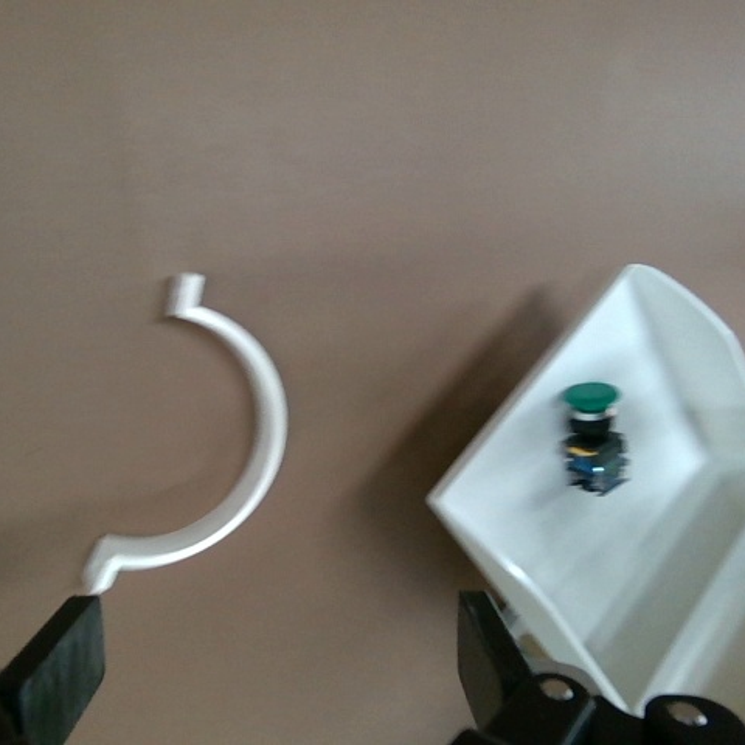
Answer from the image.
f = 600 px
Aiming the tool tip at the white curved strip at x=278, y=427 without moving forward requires 2cm to the left and 1cm up.
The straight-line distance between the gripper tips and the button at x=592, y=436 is 36cm.
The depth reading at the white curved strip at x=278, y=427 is 40cm.
